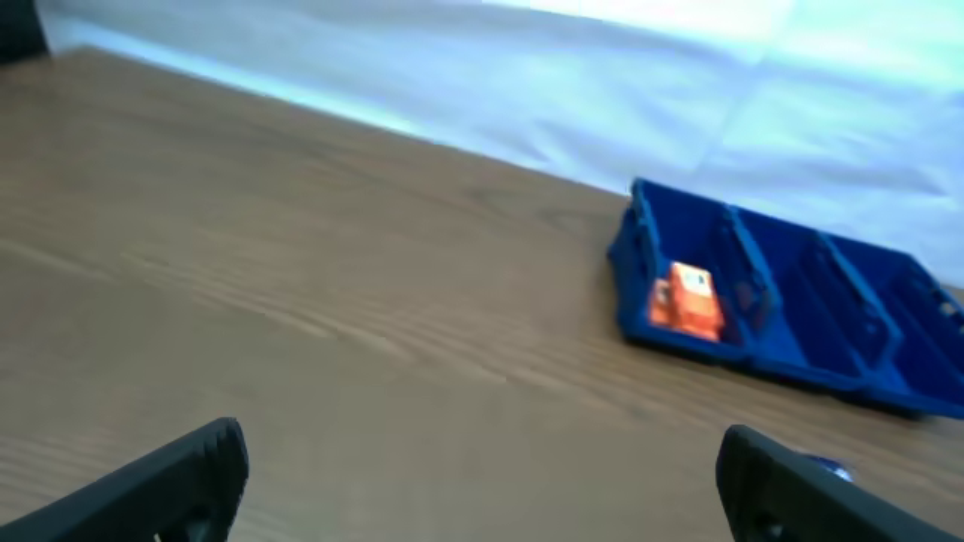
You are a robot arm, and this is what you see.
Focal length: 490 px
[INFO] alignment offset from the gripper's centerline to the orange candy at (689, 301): 16 centimeters to the right / 13 centimeters down
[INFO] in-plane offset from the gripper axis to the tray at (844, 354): 30 centimeters to the right / 17 centimeters down
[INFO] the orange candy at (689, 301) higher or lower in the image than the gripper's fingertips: higher
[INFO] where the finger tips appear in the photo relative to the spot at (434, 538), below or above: above
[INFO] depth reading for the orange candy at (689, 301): 41 centimeters
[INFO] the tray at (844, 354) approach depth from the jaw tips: 28 centimeters
